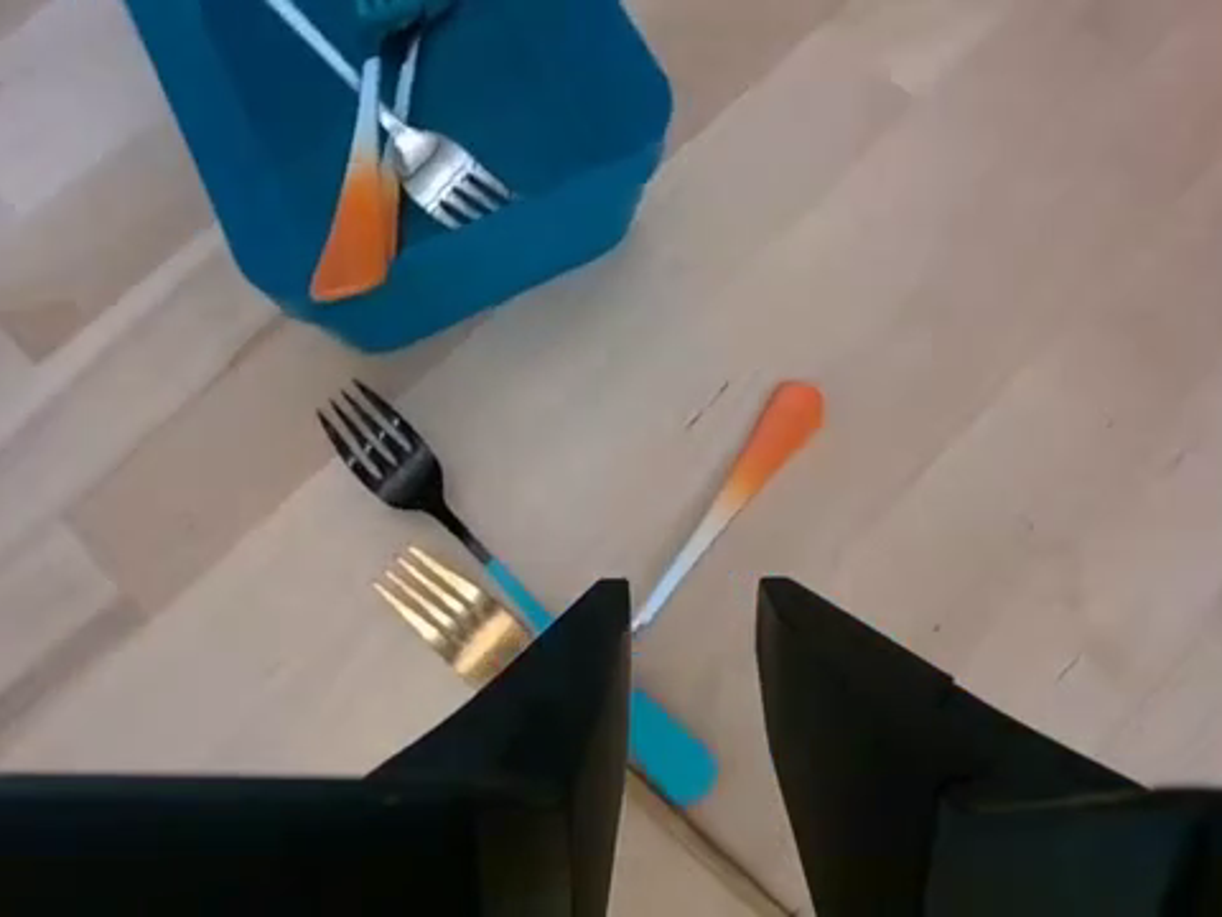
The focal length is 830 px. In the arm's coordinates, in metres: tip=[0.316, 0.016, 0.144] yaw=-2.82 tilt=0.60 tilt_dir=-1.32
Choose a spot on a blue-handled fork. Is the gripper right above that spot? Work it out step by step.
Blue-handled fork: at (388, 457)
Where the gripper would land: (624, 650)
Offset right in the image ≈ -0.074 m
Offset up in the image ≈ 0.058 m
Image right, in the arm's axes = (cos(yaw), sin(yaw)) = (cos(-2.82), sin(-2.82)) = (-0.949, -0.316)
Image up, in the arm's axes = (-sin(yaw), cos(yaw)) = (0.316, -0.949)
Move = offset right · image right + offset up · image up = -0.074 · (-0.949, -0.316) + 0.058 · (0.316, -0.949) = (0.089, -0.032) m
New position = tip + move = (0.316, 0.016) + (0.089, -0.032) = (0.405, -0.016) m
Length of the move = √(0.089² + (-0.032)²) = 0.095 m
Lined up (within 0.02 m)? 0.095 ≥ 0.02, so no
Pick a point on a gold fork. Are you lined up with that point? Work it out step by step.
Gold fork: at (456, 615)
Where the gripper would land: (624, 650)
Offset right in the image ≈ -0.052 m
Offset up in the image ≈ 0.010 m
Image right, in the arm's axes = (cos(yaw), sin(yaw)) = (cos(-2.82), sin(-2.82)) = (-0.949, -0.316)
Image up, in the arm's axes = (-sin(yaw), cos(yaw)) = (0.316, -0.949)
Move = offset right · image right + offset up · image up = -0.052 · (-0.949, -0.316) + 0.010 · (0.316, -0.949) = (0.053, 0.007) m
New position = tip + move = (0.316, 0.016) + (0.053, 0.007) = (0.369, 0.023) m
Length of the move = √(0.053² + 0.007²) = 0.053 m
Lined up (within 0.02 m)? 0.053 ≥ 0.02, so no
